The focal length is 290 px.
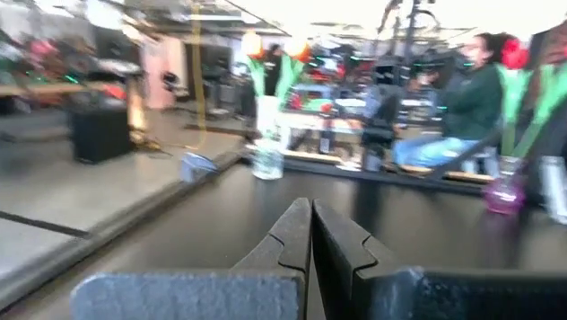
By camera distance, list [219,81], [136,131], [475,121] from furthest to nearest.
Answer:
[219,81]
[136,131]
[475,121]

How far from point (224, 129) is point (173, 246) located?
489.2 cm

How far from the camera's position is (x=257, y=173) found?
2.339 feet

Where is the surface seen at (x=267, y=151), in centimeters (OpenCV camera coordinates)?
(-3.7, -2.0, 70.0)

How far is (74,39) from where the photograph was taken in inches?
133.55

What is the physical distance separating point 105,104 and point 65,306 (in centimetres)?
395.7

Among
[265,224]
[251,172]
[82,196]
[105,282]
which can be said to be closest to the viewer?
[105,282]

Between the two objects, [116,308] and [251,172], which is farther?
[251,172]

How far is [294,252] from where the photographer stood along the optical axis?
0.214 ft

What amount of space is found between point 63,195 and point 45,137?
4.694 feet

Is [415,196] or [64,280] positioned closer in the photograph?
[64,280]

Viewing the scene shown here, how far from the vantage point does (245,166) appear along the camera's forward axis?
0.787 meters

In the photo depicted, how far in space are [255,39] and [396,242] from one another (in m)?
0.445

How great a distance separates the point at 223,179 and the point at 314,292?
1.336 ft

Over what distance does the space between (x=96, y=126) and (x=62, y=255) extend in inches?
136.64

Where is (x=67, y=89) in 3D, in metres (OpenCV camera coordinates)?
(-2.346, -0.765, 3.159)

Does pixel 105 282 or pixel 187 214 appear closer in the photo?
pixel 105 282

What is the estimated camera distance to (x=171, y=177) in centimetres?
310.7

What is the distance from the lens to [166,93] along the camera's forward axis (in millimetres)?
4756

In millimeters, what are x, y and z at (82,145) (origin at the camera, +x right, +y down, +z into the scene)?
(-2290, -168, 3316)

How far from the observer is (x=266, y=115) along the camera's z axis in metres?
0.675

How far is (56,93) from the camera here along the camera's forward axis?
3311mm

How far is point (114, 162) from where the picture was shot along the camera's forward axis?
350.0 cm
